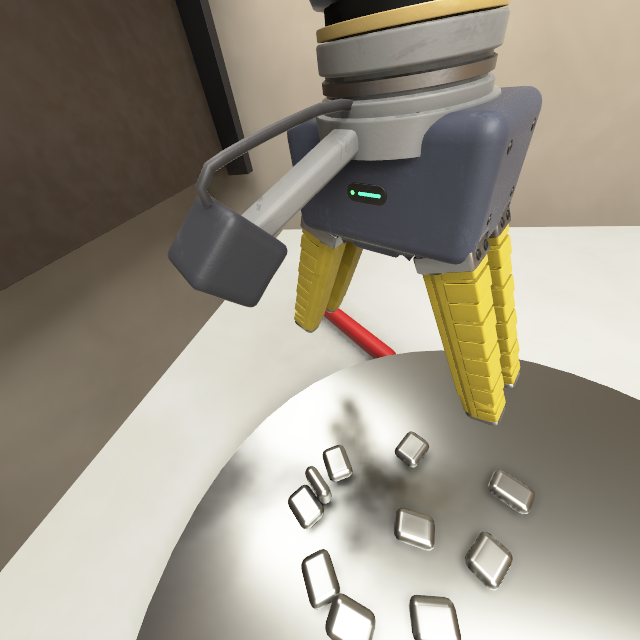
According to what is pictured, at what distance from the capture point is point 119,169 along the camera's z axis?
778 millimetres

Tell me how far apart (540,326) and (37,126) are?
1.03 meters

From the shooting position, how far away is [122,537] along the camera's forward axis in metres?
0.27

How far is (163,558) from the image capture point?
25.1cm

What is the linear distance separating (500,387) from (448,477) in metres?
0.11

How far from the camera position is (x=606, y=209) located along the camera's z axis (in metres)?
1.11

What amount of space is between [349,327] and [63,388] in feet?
3.58

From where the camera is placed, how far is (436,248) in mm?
112

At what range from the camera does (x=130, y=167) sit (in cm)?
80.7

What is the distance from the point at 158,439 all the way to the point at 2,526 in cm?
101.1

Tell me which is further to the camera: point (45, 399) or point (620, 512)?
point (45, 399)

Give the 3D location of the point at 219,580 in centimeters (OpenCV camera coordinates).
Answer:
(-6.7, 17.4, 18.8)

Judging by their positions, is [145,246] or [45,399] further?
[145,246]

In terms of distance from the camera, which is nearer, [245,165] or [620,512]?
[620,512]

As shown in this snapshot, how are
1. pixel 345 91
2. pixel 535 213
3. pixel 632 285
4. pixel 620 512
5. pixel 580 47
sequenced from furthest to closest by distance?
pixel 535 213 > pixel 580 47 > pixel 632 285 > pixel 620 512 > pixel 345 91

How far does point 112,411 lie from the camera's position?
112.7 centimetres

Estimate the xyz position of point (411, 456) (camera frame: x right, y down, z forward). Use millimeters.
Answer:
(72, 107, 221)

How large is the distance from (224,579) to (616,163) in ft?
5.21

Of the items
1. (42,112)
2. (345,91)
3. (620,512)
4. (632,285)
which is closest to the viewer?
(345,91)

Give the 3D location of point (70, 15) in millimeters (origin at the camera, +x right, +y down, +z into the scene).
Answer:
(-571, -697, 643)

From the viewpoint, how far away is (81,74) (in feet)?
2.21

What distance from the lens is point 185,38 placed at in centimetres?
95.2

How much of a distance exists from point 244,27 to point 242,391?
1369 millimetres
